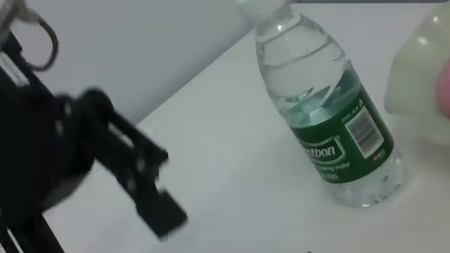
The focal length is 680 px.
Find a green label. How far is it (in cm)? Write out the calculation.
Location: (336, 148)
Edges: (313, 162), (381, 121)
Size in pixels = √((381 − 313)² + (162 − 121)²) = 79 px
Physical size ≈ 5.5 cm
Distance from the camera = focal length × physical size ÷ size in pixels = 680 × 5.5 ÷ 79 = 47.3 cm
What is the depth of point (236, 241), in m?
0.556
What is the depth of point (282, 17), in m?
0.443
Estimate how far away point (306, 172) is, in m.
0.581
